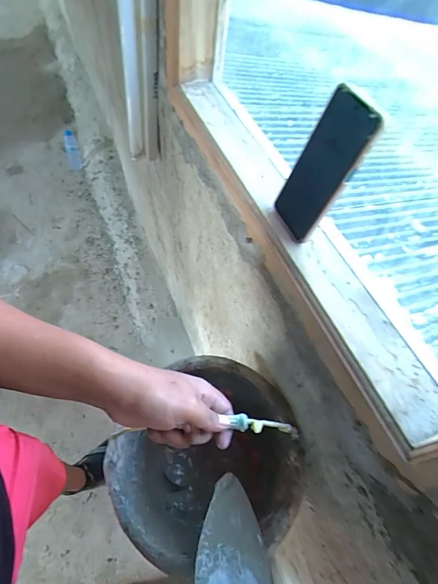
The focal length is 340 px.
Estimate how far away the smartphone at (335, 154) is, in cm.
39.8
